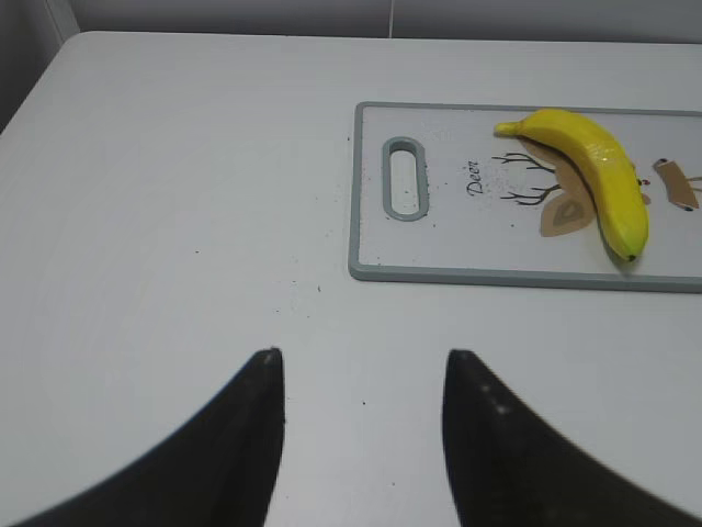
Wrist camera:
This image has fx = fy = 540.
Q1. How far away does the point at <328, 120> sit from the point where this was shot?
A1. 55.5 cm

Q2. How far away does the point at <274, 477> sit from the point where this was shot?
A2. 11.0 cm

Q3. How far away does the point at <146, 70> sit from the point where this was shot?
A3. 60.6 cm

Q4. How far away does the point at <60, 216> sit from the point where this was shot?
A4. 46.3 cm

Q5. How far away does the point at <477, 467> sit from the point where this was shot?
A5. 9.4 cm

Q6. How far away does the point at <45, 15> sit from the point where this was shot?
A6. 66.1 cm

